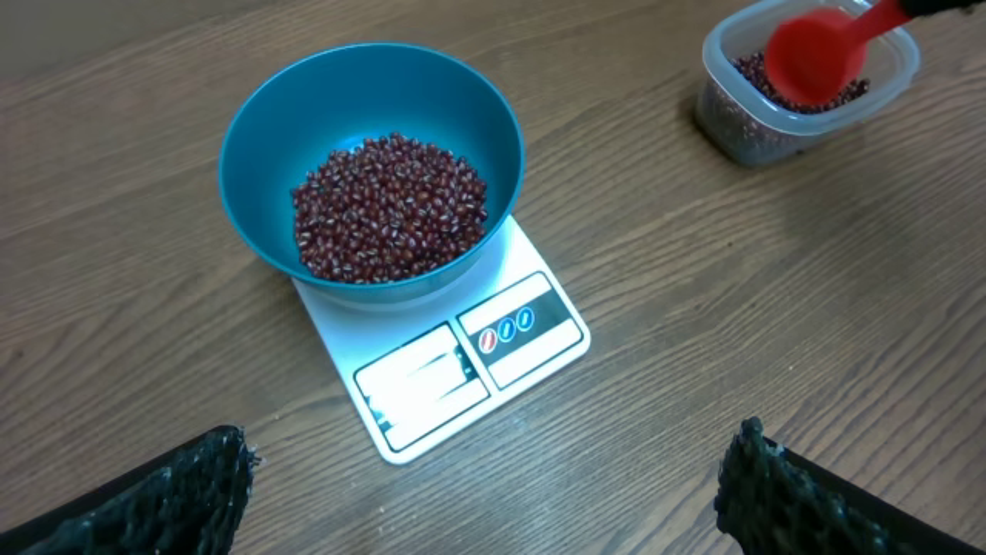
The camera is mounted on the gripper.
The gripper's vertical error to the blue bowl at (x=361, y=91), expressed in its own frame, is 0.037 m up.
The horizontal offset in the image from the tool tip to the blue bowl is 0.089 m to the left.
Measured at the fingertips, my distance to the white scale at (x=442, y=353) is 0.223 m.
Projected onto the approach axis, the distance from the fingertips to the blue bowl comes to 0.281 m.
